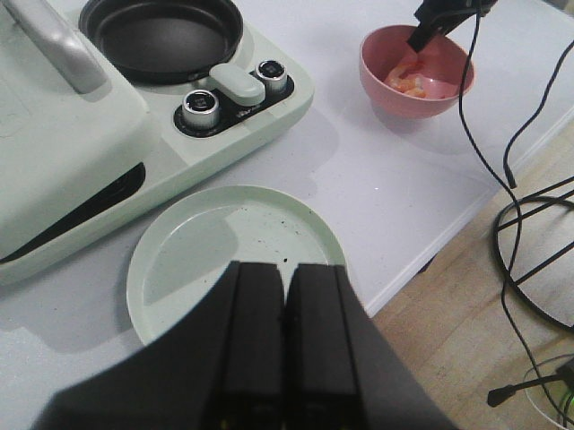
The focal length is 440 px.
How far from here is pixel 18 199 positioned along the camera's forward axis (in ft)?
0.949

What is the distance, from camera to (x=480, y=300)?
1284 millimetres

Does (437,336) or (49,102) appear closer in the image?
(49,102)

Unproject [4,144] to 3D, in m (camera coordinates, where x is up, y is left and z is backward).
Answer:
(0.035, 0.195, -0.306)

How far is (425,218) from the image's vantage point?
1.490 feet

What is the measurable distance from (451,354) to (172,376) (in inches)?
50.02

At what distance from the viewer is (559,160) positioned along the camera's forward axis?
5.462 ft

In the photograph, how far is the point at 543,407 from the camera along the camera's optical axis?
3.730 ft

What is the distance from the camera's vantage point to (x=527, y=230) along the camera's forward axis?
1.454 m

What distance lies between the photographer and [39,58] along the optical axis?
0.338 metres

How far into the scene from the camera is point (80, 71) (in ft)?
1.016

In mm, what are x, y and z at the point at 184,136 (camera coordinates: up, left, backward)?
(53, 94, -401)

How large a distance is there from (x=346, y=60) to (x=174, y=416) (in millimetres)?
581

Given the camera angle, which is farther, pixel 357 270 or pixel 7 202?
pixel 357 270

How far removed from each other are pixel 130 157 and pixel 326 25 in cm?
41.5

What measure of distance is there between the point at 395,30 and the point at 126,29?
0.314 meters

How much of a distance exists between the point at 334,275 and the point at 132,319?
0.276 meters

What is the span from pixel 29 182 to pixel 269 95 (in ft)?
0.764

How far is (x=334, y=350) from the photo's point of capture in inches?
3.10

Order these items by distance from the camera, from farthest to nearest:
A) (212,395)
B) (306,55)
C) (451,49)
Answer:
(306,55), (451,49), (212,395)

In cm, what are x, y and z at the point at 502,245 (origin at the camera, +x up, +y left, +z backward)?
(-15.8, -68.0, -140.2)

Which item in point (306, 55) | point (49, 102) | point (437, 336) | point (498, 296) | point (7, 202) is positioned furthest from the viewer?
point (498, 296)

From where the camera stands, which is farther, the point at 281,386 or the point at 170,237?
the point at 170,237
